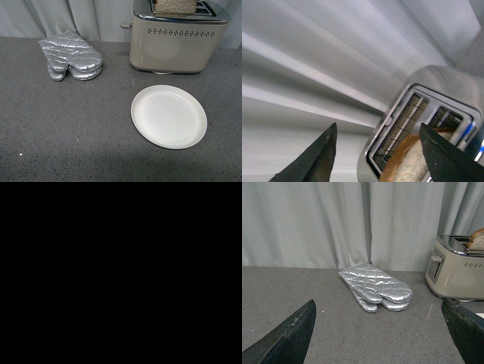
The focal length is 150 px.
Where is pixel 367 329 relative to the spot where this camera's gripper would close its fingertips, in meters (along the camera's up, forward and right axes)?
(-0.132, 0.315, 0.004)

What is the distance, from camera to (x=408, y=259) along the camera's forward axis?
662 millimetres

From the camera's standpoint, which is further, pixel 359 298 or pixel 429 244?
pixel 429 244

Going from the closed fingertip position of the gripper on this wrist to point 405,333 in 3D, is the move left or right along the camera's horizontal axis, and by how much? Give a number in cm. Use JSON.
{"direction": "right", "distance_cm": 10.7}

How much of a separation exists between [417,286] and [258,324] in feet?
1.794

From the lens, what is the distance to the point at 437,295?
549 millimetres

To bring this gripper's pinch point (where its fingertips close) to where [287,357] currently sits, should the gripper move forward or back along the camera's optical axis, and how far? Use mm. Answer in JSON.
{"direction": "back", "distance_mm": 34}

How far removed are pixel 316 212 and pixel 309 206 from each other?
0.029m

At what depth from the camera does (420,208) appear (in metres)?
0.535

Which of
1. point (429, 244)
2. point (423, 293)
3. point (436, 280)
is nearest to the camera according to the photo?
point (436, 280)

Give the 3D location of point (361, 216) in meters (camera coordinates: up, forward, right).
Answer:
(0.216, 0.554, -0.003)

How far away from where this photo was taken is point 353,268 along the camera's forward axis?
0.625 meters

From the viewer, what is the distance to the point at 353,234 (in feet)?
1.938

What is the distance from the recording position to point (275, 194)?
1.729 ft

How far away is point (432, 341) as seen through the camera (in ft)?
1.276

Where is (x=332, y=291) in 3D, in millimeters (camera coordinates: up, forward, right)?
(-59, 556, -113)

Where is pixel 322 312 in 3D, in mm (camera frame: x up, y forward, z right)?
(-114, 467, -124)

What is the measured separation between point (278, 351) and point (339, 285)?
530 millimetres

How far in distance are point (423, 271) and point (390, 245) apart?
21.1 cm

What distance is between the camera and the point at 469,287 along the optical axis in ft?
1.570

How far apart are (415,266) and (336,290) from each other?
366 mm

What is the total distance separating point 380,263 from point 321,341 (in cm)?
40.3

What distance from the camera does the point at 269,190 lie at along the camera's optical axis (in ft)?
1.708

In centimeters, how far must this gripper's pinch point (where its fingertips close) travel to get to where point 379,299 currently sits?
35.7

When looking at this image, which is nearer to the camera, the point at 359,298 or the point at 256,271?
the point at 359,298

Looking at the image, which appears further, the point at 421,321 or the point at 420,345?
the point at 421,321

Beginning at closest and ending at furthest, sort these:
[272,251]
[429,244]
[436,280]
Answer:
[436,280] < [429,244] < [272,251]
